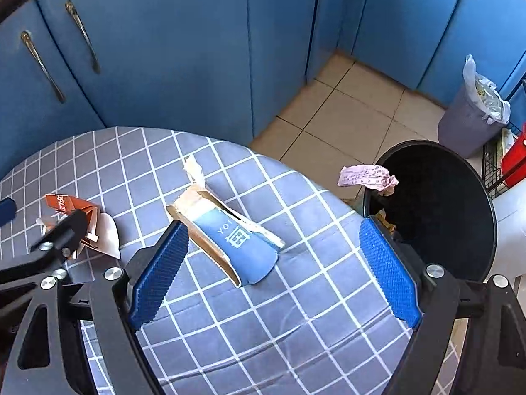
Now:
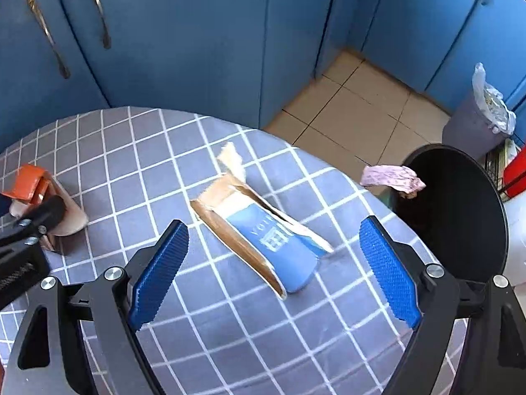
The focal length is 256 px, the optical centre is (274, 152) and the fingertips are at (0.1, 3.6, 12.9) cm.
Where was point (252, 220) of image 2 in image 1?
[218, 220]
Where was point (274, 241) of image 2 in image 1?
[237, 239]
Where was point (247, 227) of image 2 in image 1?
[214, 227]
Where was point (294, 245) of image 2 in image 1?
[254, 242]
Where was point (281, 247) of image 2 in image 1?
[242, 243]
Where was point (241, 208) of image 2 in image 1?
[206, 211]
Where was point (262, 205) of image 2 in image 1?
[221, 208]
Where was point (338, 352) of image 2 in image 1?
[300, 341]
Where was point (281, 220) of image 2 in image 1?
[238, 220]
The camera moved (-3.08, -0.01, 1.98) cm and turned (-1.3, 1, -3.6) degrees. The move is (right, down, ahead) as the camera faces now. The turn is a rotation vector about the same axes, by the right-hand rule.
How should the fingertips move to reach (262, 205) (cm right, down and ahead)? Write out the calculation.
Match in image 1: (221, 208)
Lens distortion: small
Without the rotation = (221, 208) rotated by (1.3, -1, 3.6) degrees = (213, 199)
Shift in x = 213 - 262 = -49 px
Pixels from centre = 213 - 274 = -61 px
Depth = (focal length * move right - pixels from centre * move ahead) / shift = (256 * (-3.08) - (-61) * 1.98) / (-49) = (-788.48 - (-120.78)) / (-49) = -667.7 / (-49) = 13.6 cm
Right of the camera = (x - centre x) * depth / focal length = (262 - 274) * 13.6 / 256 = -0.6 cm
Down from the camera = (y - centre y) * depth / focal length = (205 - 152) * 13.6 / 256 = 2.8 cm
From the fingertips = (right, down, depth) - fingertips = (-0.6, 2.8, 13.6) - (0.1, 3.6, 12.9) = (-0.7, -0.8, 0.7) cm
Between the fingers? maybe
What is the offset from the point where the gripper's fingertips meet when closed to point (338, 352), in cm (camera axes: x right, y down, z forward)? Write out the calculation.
Match in image 1: (300, 341)
Lens distortion: too large to triangulate
Depth: about 11.2 cm
Right of the camera: about 3.7 cm
Down from the camera: about 11.7 cm
From the fingertips = (right, down, depth) - fingertips = (3.7, 11.7, 11.2) - (0.1, 3.6, 12.9) = (3.6, 8.1, -1.7) cm
Between the fingers? no
